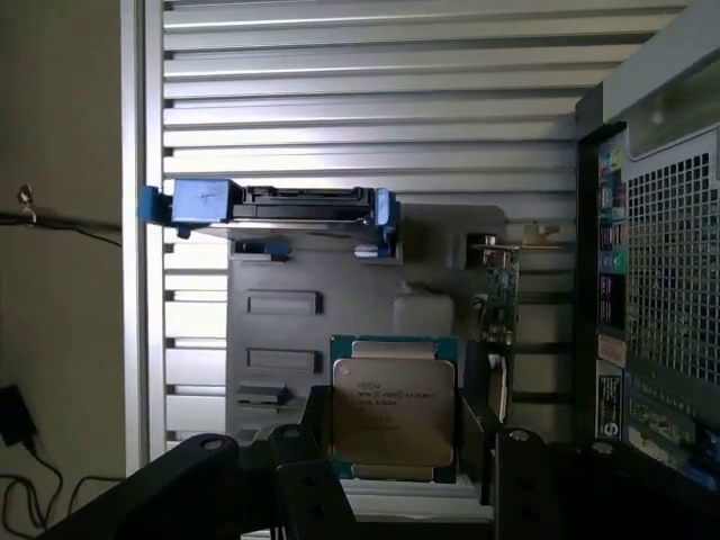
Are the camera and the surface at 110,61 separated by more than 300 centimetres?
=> Nope
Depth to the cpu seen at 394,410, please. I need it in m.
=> 0.138
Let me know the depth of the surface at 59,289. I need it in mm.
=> 1276
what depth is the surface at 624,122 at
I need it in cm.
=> 28.2
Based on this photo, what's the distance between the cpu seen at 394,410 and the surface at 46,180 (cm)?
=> 149.5
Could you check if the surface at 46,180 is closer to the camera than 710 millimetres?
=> Nope
